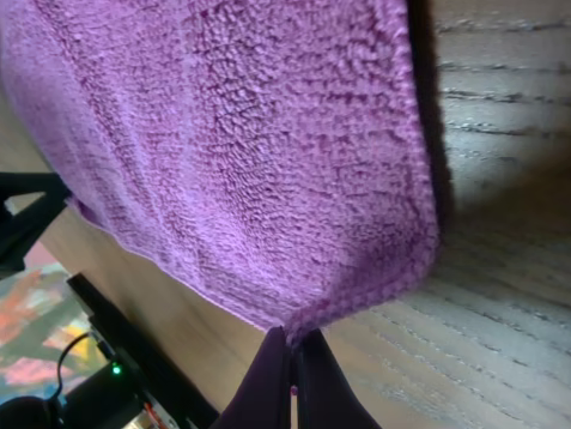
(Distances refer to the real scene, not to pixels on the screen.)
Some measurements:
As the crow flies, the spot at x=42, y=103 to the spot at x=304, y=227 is 200 mm.
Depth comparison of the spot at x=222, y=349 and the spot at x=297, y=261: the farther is the spot at x=222, y=349.
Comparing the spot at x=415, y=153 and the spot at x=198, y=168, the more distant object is the spot at x=198, y=168.
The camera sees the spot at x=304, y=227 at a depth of 105 mm.
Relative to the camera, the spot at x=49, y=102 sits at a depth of 215 mm.
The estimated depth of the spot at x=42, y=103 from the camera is 225 mm.
